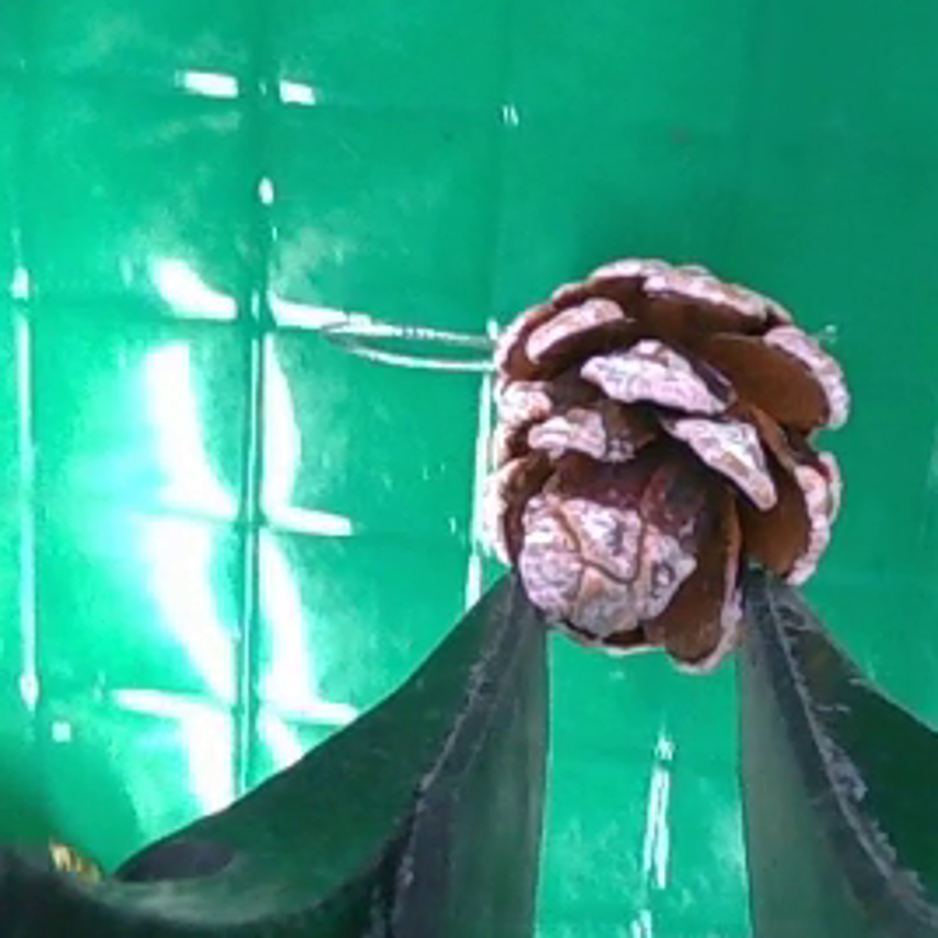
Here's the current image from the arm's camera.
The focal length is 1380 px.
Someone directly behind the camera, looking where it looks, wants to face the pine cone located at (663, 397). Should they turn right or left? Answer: right
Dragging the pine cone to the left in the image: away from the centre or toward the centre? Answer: toward the centre
